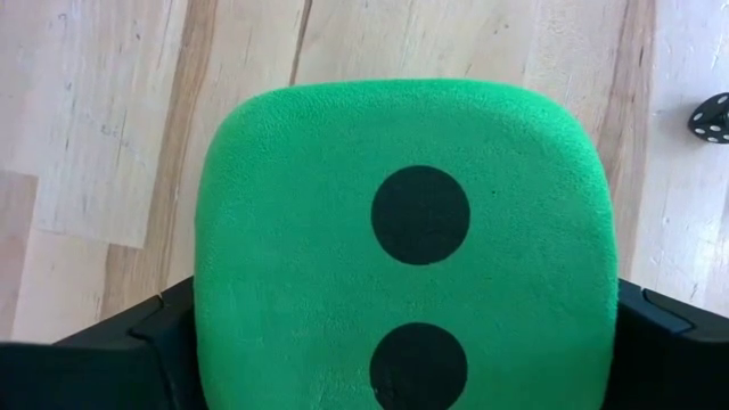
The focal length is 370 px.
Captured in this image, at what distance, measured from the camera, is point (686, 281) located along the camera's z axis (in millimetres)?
145

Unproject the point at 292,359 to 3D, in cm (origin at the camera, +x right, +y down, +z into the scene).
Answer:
(-1.2, 2.5, 6.0)

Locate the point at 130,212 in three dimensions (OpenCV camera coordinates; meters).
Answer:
(-0.089, 0.003, 0.141)

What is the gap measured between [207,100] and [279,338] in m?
0.110

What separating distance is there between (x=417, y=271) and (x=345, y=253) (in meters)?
0.012

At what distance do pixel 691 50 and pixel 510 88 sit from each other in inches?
5.36

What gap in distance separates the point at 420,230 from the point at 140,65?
13.5cm

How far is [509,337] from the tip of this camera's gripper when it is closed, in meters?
0.051

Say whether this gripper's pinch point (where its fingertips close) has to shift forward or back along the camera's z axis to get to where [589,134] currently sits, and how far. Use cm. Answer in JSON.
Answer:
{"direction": "forward", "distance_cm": 3.4}

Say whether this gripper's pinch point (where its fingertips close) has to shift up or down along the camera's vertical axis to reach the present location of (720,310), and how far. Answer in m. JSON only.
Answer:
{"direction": "down", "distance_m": 0.024}

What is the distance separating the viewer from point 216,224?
6.0 centimetres

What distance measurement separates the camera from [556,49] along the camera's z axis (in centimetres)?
14.2

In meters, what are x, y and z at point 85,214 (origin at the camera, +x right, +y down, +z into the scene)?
(-0.106, 0.004, 0.140)

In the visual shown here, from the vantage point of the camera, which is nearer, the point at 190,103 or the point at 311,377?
the point at 311,377

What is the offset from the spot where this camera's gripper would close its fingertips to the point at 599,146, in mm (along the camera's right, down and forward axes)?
(82, -41, 34)

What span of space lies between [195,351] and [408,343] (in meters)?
0.042

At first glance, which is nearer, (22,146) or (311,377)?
(311,377)

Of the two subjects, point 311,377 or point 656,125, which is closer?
point 311,377

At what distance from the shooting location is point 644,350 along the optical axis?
64 mm

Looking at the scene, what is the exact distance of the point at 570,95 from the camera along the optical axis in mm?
142

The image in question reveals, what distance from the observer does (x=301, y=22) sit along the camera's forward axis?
0.140 meters

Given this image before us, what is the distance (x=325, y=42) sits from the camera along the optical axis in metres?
0.140

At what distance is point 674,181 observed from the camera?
0.472ft

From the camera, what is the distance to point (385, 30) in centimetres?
14.0

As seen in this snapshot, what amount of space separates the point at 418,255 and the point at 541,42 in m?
0.123
